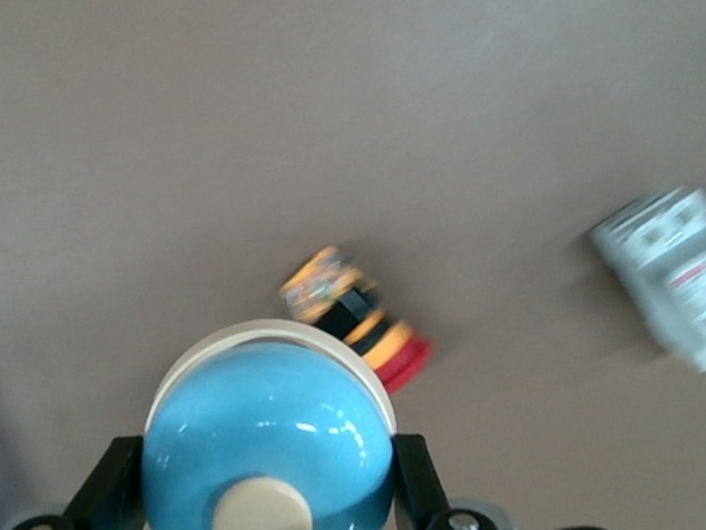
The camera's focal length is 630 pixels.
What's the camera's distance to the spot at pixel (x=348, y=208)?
~33.0 centimeters
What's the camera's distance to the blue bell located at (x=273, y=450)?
~12.7 centimeters
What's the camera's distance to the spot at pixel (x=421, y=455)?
~14.5 centimeters
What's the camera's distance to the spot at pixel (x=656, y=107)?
~32.4 centimeters
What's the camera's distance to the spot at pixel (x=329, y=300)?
~30.9 centimeters
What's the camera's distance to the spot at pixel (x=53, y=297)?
~33.6 centimeters
